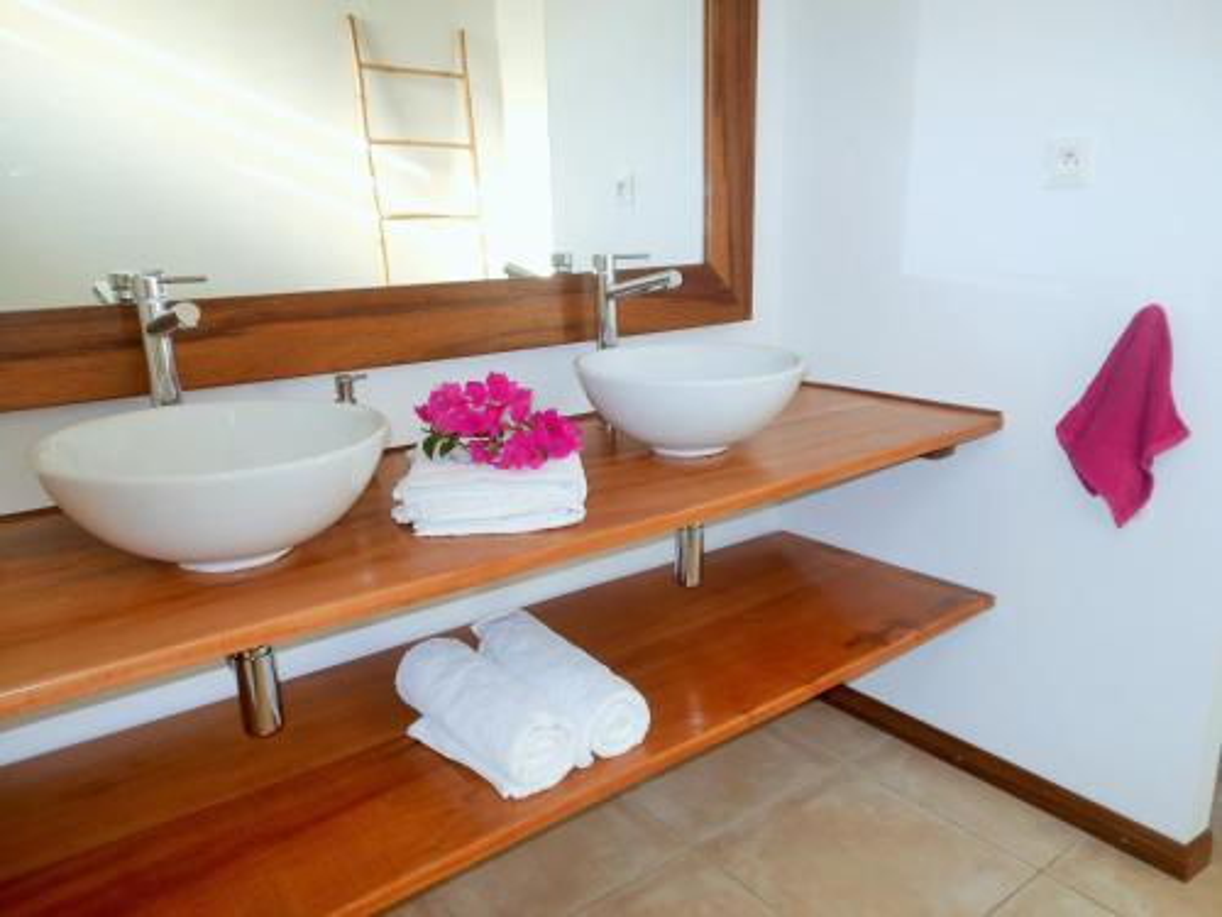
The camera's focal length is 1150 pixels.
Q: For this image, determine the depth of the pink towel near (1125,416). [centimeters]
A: 176.0 centimeters.
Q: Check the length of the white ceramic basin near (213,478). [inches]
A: 14.4 inches.
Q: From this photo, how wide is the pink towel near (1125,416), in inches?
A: 7.0 inches.
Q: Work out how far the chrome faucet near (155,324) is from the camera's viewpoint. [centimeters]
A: 145.1 centimeters.
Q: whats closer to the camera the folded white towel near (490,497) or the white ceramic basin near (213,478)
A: The white ceramic basin.
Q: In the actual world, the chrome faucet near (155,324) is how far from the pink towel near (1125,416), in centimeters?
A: 139.8 centimeters.
